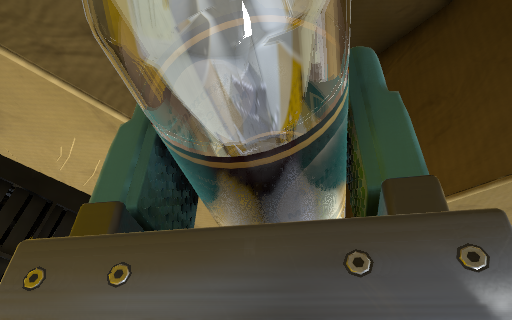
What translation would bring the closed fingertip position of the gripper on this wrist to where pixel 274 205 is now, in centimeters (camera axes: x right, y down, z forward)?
(0.2, 3.2, -3.1)

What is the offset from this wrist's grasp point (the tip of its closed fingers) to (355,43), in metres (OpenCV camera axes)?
(0.118, -0.122, 0.315)

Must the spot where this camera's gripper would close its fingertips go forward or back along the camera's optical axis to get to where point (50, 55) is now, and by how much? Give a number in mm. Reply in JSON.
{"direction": "forward", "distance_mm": 115}

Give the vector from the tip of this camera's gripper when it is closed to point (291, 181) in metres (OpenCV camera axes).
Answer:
(0.006, 0.025, -0.038)

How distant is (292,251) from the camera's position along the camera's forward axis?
65mm

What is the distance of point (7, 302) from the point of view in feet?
0.226

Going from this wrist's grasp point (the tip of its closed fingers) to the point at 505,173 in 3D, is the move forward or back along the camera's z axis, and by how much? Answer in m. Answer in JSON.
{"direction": "forward", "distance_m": 0.117}

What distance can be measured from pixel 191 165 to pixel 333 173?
40mm

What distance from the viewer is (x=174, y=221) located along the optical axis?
10.7cm

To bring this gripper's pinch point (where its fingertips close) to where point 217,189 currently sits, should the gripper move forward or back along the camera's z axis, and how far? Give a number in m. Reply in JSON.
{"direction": "back", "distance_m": 0.035}

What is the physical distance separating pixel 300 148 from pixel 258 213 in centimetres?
2.8

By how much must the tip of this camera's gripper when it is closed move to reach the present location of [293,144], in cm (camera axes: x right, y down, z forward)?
(0.5, 1.6, -5.0)

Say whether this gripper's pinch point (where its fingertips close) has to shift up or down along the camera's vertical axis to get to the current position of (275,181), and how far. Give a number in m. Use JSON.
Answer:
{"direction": "down", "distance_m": 0.025}

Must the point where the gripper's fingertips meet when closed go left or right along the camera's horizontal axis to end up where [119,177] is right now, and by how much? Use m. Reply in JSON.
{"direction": "left", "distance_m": 0.037}

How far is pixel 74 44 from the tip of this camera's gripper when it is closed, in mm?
194

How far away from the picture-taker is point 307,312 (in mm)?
58

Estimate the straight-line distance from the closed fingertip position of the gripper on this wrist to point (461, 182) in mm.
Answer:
208

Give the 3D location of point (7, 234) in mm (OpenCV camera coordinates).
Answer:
(-300, 90, 443)

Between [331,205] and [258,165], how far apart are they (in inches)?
1.73

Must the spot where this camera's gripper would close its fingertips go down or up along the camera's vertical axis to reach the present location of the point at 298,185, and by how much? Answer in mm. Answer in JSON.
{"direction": "down", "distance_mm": 26}
